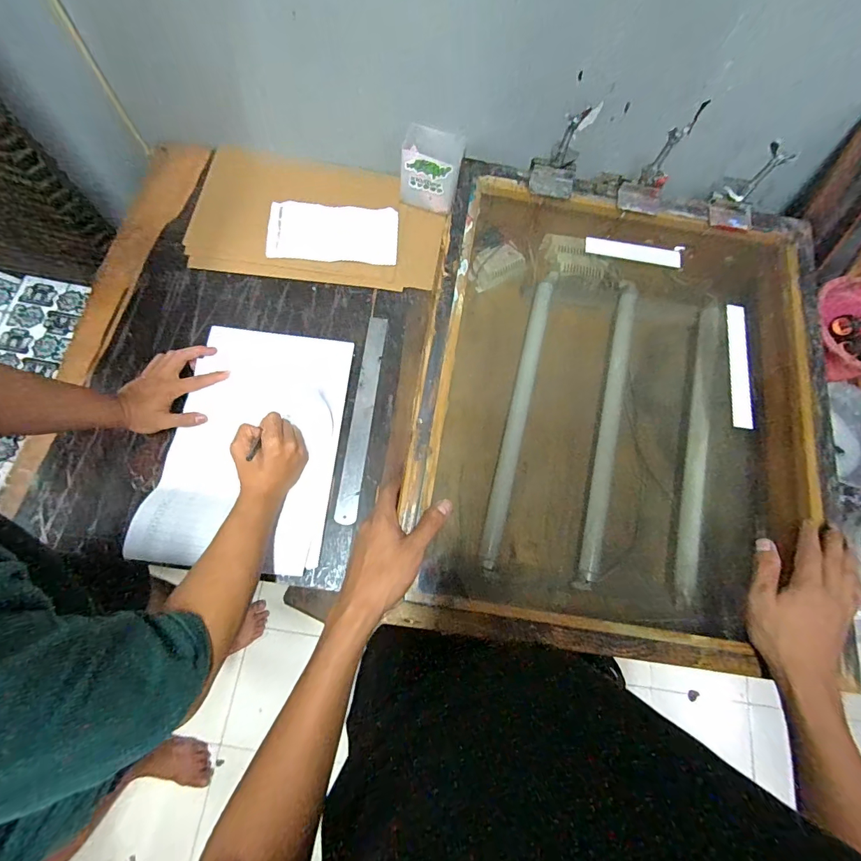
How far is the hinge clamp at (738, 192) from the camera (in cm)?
55.2
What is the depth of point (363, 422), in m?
0.64
